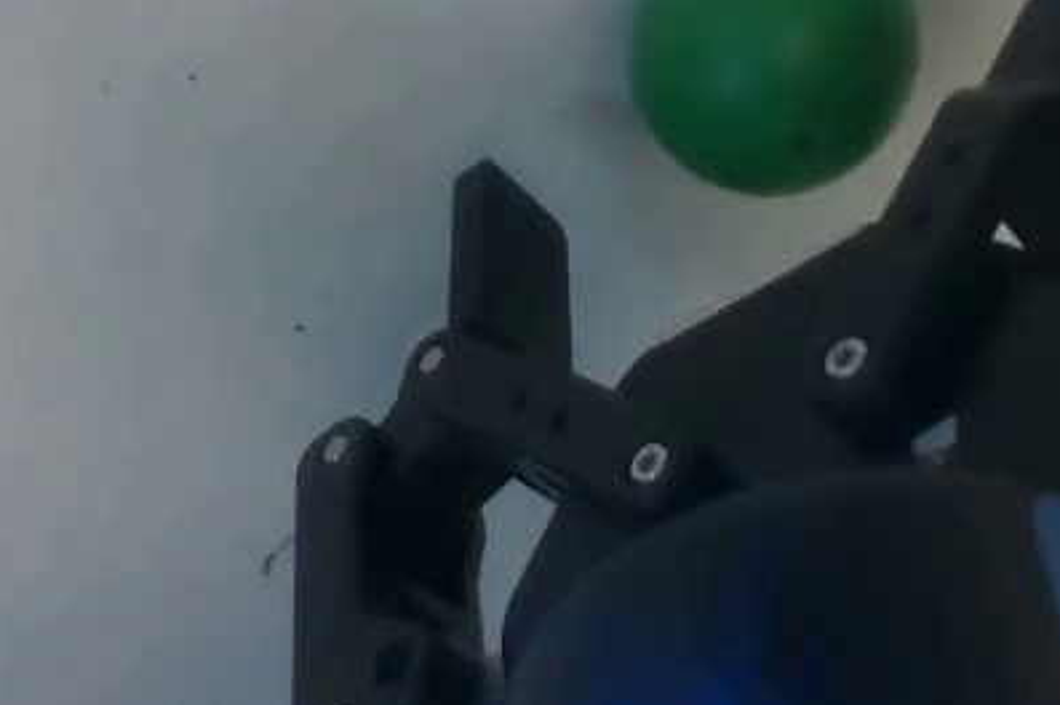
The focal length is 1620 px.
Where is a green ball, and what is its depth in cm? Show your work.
Pixel: (775, 22)
Endpoints: (631, 48), (917, 48)
Apparent size = 917 - 631 = 286 px
Physical size ≈ 4.2 cm
Distance from the camera = focal length × physical size / apparent size = 1620 × 4.2 / 286 = 23.8 cm
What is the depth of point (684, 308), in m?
0.31
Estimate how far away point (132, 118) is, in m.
0.28
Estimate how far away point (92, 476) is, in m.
0.34
